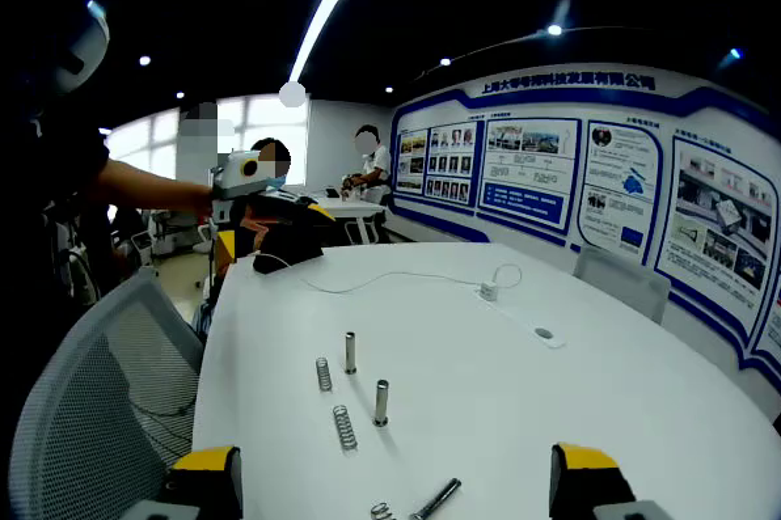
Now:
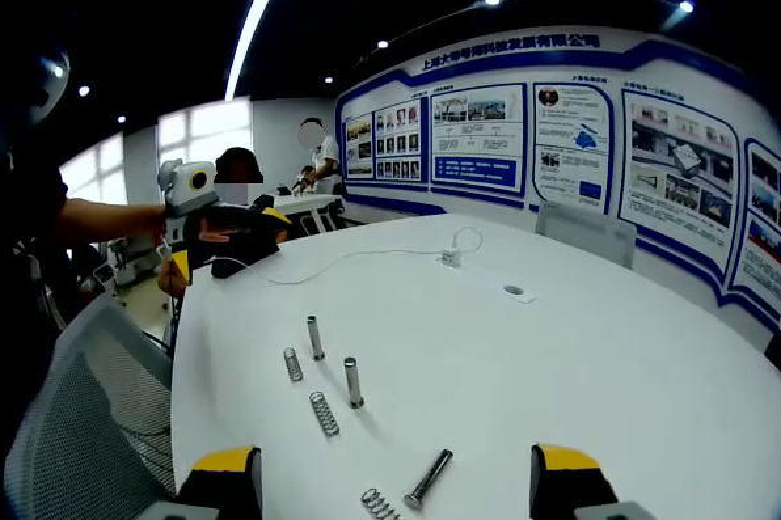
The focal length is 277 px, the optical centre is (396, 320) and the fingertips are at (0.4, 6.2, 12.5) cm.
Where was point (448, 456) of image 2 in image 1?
[456, 485]
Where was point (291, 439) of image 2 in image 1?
[309, 446]
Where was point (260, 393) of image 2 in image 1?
[286, 396]
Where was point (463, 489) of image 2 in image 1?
[468, 514]
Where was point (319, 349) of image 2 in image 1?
[352, 363]
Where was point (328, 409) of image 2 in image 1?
[348, 423]
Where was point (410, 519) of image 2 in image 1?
out of view
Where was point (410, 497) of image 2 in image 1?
[416, 516]
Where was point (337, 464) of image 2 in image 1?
[351, 476]
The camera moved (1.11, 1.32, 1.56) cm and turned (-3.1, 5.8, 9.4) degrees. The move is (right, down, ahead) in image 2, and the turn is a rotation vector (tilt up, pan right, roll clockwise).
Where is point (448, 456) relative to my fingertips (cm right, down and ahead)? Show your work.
In image 1: (456, 485)
Lens distortion: too large to triangulate
Depth by eye ≈ 21.1 cm
Right of the camera ≈ 4.4 cm
Down from the camera ≈ 11.5 cm
Offset = (right, down, depth) - fingertips = (4.4, 11.5, 21.1) - (0.4, 6.2, 12.5) = (4.0, 5.3, 8.6) cm
Between the fingers? no
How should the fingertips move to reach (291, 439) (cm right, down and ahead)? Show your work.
In image 1: (309, 446)
Lens distortion: too large to triangulate
Depth by eye ≈ 23.3 cm
Right of the camera ≈ -10.0 cm
Down from the camera ≈ 11.4 cm
Offset = (right, down, depth) - fingertips = (-10.0, 11.4, 23.3) - (0.4, 6.2, 12.5) = (-10.4, 5.2, 10.8) cm
Between the fingers? no
